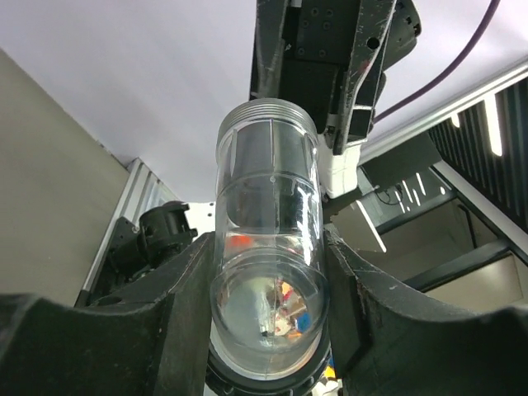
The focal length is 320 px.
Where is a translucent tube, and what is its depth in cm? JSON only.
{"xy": [268, 290], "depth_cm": 10.9}
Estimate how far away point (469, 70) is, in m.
0.758
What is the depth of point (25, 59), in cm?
57.7
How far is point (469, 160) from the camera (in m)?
3.905
